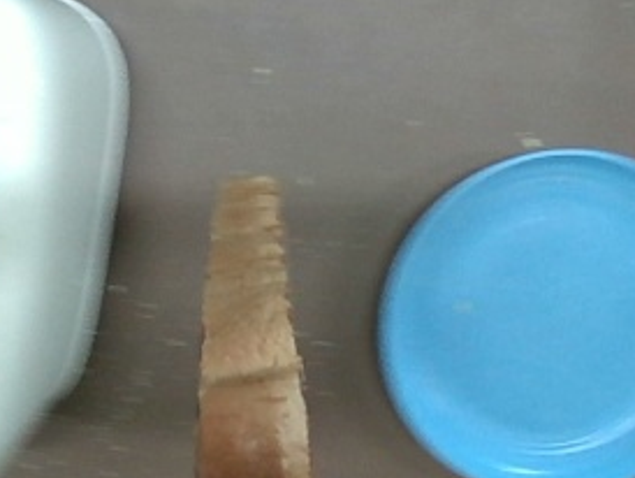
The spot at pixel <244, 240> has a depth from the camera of 8 inches.
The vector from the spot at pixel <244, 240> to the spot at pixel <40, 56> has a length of 7 inches.
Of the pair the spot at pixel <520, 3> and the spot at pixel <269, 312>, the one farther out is the spot at pixel <520, 3>.
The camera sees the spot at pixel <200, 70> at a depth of 19 inches.
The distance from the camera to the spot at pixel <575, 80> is 20 inches.
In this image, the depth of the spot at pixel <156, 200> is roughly 20 inches.
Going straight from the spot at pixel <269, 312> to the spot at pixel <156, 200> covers 13 inches.
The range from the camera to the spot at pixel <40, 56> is 13 inches.
